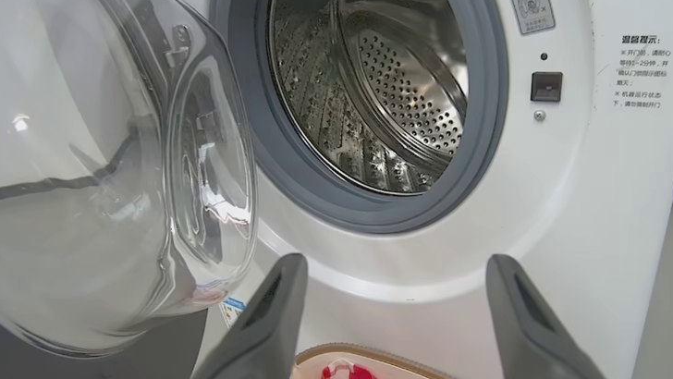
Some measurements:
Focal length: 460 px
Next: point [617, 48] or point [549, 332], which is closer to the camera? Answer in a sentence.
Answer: Point [549, 332] is in front.
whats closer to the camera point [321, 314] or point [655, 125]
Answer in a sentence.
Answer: I'd say point [655, 125].
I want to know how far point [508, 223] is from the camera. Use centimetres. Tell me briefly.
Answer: Somewhere near 41.0 centimetres.
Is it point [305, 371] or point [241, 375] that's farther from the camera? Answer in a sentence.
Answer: The more distant is point [305, 371].
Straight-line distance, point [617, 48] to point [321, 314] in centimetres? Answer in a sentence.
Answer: My estimate is 46.8 centimetres.
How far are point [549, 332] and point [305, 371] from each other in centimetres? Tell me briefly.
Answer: Roughly 55.9 centimetres.
